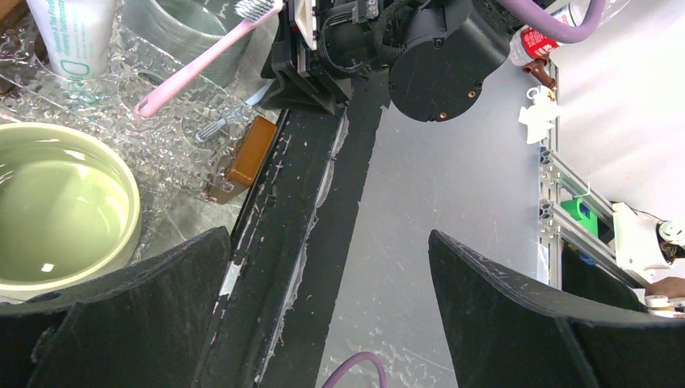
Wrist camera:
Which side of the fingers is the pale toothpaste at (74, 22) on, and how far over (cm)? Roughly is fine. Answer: 14 cm left
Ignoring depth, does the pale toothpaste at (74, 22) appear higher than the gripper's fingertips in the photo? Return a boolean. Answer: true
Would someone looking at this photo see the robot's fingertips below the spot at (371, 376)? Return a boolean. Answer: false
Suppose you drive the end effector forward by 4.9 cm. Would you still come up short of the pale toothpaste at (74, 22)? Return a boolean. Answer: true
